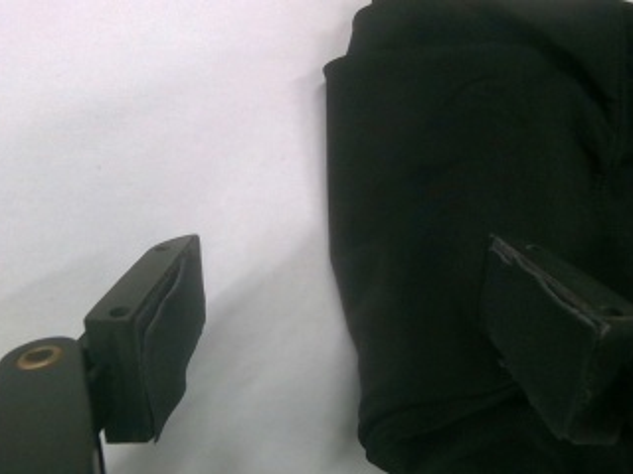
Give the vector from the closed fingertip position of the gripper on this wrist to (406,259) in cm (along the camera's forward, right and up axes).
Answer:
(1.1, 2.1, 0.1)

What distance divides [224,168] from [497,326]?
0.330 feet

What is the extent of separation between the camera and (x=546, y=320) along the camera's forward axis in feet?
0.249

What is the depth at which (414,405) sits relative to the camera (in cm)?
9.9

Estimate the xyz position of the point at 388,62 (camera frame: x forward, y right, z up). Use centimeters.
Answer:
(16.9, 2.8, 6.8)

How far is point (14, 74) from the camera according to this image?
144 millimetres

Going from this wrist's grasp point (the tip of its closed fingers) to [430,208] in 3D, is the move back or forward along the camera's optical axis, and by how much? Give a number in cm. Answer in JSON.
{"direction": "forward", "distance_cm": 2.6}

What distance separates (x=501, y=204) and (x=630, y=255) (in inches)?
2.33

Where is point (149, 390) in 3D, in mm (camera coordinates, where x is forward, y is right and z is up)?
(66, -26, -24)

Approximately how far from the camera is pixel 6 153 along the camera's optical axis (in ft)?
0.427

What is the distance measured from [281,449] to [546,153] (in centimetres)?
14.8

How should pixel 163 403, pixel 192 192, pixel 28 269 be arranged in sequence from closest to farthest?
pixel 163 403 < pixel 28 269 < pixel 192 192

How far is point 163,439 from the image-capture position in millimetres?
107

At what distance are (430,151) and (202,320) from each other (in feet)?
0.335

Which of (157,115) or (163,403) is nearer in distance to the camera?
(163,403)

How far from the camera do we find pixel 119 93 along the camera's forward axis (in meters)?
0.152

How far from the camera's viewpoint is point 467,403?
3.97 inches

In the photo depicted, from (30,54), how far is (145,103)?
4.5cm

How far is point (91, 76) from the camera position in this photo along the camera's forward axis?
15.2 centimetres

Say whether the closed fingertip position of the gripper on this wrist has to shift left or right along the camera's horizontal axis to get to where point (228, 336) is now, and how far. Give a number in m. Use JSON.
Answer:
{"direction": "left", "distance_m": 0.030}

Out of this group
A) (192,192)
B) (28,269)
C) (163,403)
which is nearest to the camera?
(163,403)

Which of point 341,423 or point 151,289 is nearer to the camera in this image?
point 151,289

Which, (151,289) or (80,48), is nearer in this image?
(151,289)

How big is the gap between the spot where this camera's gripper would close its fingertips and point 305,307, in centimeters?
2.6

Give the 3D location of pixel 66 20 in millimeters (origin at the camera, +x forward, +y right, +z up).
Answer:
(160, -96, 84)

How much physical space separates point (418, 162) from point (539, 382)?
0.090m

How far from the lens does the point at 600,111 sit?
192 mm
